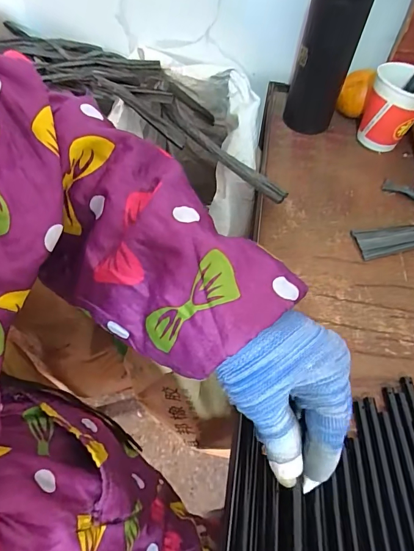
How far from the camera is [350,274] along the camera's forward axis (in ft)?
1.249

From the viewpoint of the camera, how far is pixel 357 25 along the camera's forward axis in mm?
398

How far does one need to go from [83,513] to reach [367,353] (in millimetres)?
258

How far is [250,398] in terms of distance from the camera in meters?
0.203

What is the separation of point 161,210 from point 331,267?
22.6 cm

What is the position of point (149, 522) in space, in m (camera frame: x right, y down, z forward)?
(-0.051, 0.218, 0.348)

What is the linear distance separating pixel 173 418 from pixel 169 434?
22.6cm

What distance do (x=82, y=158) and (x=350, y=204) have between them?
1.018 ft

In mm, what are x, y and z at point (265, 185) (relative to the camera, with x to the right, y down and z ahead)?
(65, -100, 414)

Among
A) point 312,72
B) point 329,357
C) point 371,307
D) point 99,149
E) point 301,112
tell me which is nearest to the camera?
point 329,357

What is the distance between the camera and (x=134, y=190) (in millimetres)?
237

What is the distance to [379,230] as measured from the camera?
0.411 metres

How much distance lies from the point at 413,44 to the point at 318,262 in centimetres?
32.8

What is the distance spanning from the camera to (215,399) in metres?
0.708

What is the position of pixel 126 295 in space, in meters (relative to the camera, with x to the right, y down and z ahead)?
(-0.051, 0.012, 0.239)

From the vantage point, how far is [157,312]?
0.227 m

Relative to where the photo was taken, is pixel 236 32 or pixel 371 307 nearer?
pixel 371 307

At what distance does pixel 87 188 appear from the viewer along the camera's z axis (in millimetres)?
247

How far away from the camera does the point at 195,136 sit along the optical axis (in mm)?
476

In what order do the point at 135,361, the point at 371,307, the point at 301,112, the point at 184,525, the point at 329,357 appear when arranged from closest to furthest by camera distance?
the point at 329,357 < the point at 371,307 < the point at 184,525 < the point at 301,112 < the point at 135,361

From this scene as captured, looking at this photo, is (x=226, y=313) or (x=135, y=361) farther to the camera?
(x=135, y=361)

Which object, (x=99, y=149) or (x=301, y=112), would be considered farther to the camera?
(x=301, y=112)

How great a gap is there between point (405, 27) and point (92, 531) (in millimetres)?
626
